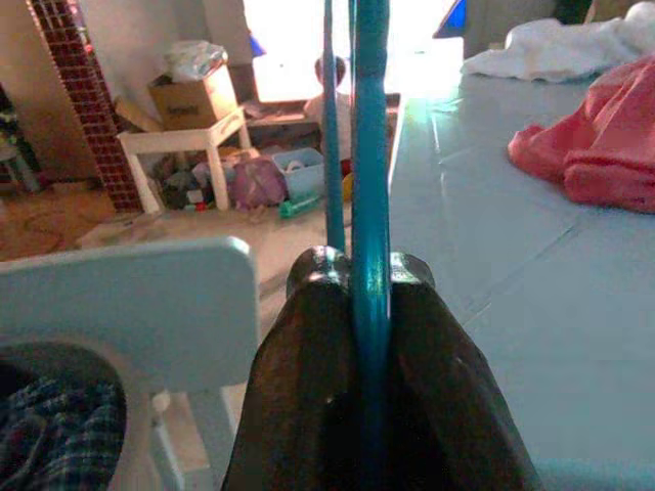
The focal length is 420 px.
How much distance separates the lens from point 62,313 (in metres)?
0.429

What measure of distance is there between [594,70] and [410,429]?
1.866 feet

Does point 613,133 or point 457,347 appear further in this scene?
point 613,133

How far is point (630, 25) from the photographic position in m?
0.482

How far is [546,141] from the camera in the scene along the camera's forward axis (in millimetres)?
266

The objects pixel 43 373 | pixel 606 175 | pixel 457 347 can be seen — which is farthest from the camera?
pixel 43 373

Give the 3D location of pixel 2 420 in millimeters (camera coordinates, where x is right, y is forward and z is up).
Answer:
(-278, 349, -149)

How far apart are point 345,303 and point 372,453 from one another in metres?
0.024

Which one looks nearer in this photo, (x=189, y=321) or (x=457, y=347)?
(x=457, y=347)

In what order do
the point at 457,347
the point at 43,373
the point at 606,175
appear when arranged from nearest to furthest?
the point at 457,347 → the point at 606,175 → the point at 43,373

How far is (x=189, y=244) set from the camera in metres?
0.421

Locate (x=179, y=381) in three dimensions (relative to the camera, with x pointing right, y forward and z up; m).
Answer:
(-0.173, 0.472, -0.156)

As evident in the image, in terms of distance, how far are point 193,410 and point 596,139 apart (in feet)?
1.633

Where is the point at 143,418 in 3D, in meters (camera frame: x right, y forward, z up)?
(-0.147, 0.324, -0.137)

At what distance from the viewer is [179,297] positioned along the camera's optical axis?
0.434m

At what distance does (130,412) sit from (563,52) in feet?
1.998

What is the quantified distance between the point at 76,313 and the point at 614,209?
477 millimetres

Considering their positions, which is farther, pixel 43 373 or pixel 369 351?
pixel 43 373

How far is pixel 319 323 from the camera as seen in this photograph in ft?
0.209

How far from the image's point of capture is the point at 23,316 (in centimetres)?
42.7

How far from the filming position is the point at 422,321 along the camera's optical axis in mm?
65

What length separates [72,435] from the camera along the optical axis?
0.333m

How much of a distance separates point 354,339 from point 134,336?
0.441 meters
